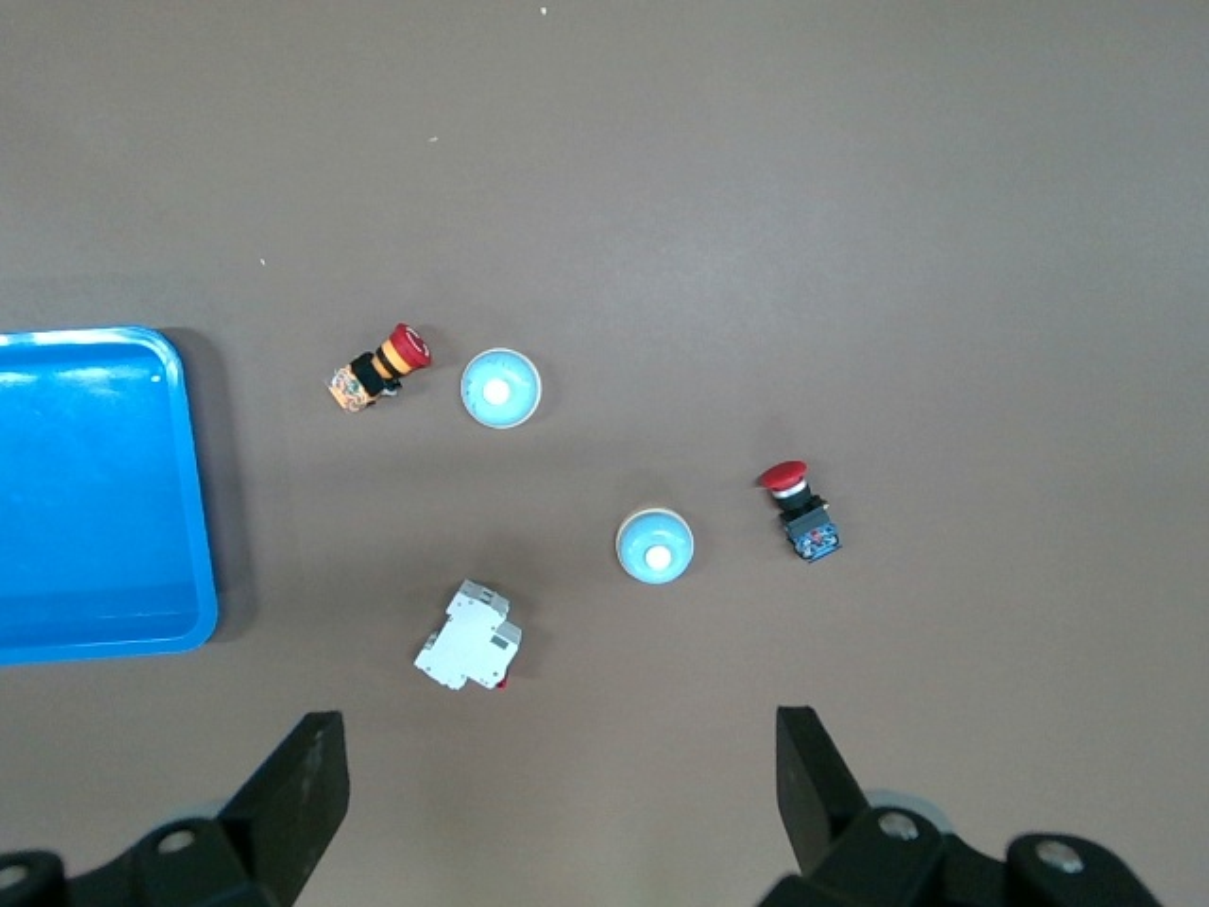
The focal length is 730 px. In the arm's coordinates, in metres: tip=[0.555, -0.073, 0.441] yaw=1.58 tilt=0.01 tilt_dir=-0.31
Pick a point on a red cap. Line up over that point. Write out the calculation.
Red cap: pixel (408, 344)
Where the gripper would land: (592, 459)
Offset right in the image ≈ -0.138 m
Offset up in the image ≈ 0.095 m
Image right, in the arm's axes = (cos(yaw), sin(yaw)) = (cos(1.58), sin(1.58)) = (-0.009, 1.000)
Image up, in the arm's axes = (-sin(yaw), cos(yaw)) = (-1.000, -0.009)
Move = offset right * image right + offset up * image up = -0.138 * (-0.009, 1.000) + 0.095 * (-1.000, -0.009) = (-0.094, -0.139) m
Goal = tip + move = (0.555, -0.073) + (-0.094, -0.139) = (0.461, -0.212) m
Length of the move = sqrt((-0.094)^2 + (-0.139)^2) = 0.168 m
Lined up before the move (within 0.02 m)? 0.168 >= 0.02, so no
